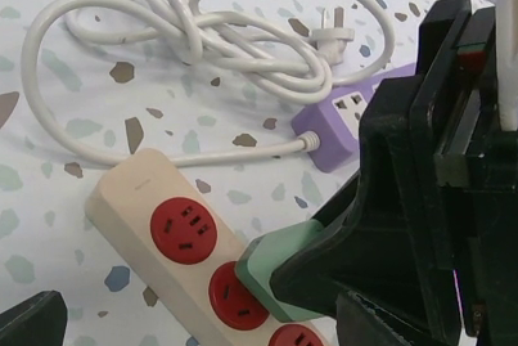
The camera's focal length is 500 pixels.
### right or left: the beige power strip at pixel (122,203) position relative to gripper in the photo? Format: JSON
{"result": "left"}

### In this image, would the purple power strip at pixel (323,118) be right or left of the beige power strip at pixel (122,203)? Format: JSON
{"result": "right"}

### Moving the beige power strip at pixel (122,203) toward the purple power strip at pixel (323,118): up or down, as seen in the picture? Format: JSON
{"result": "up"}

